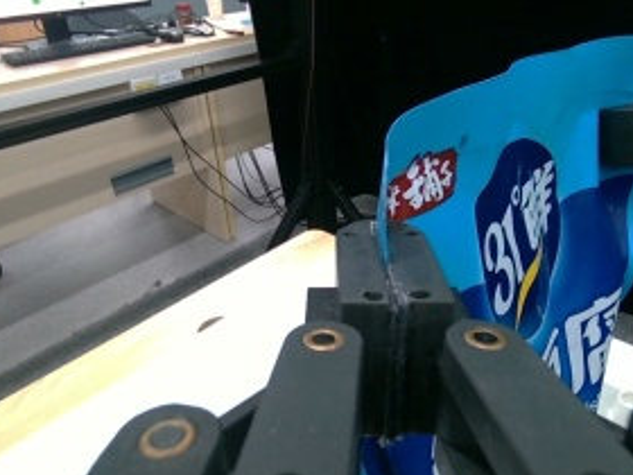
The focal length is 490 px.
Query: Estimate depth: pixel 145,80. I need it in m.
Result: 1.44
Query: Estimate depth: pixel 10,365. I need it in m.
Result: 1.41
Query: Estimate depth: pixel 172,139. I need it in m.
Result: 1.60
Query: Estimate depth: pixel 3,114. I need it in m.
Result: 1.21
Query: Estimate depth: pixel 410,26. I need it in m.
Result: 1.43
